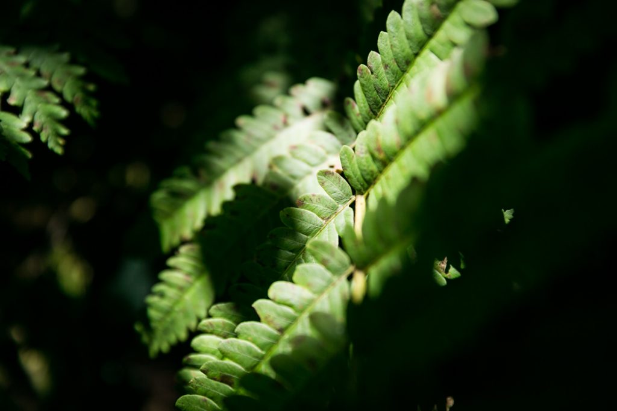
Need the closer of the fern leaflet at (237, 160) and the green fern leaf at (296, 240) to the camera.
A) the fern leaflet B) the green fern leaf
B) the green fern leaf

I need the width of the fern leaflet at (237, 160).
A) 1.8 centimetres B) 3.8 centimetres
A) 1.8 centimetres

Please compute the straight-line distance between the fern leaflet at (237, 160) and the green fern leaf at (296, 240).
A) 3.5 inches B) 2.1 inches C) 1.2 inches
B) 2.1 inches

